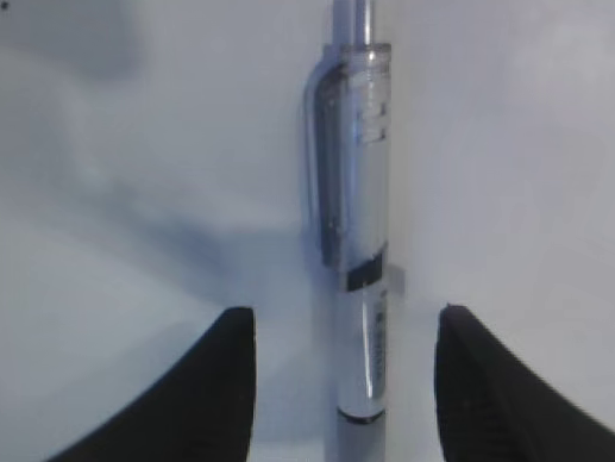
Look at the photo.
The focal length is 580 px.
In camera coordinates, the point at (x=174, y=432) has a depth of 8 centimeters.
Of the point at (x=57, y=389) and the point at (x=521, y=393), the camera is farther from the point at (x=57, y=389).
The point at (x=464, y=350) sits 10 centimeters from the camera.
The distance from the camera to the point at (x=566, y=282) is 14 centimeters.
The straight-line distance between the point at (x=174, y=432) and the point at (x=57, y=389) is 8 centimeters.
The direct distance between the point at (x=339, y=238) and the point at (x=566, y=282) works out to 6 centimeters.
